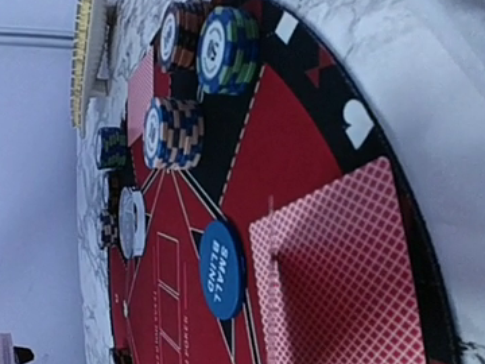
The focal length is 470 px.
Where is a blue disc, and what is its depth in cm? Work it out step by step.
Location: (224, 267)
Opposite edges: (219, 221), (226, 320)
Apparent size = sqrt((226 - 219)^2 + (320 - 221)^2) = 99 px
Real size ≈ 4.8 cm
Depth = focal length * real size / apparent size = 470 * 4.8 / 99 = 22.8 cm
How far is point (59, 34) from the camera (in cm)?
83.1
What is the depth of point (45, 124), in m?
0.83
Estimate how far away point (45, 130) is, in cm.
82.6
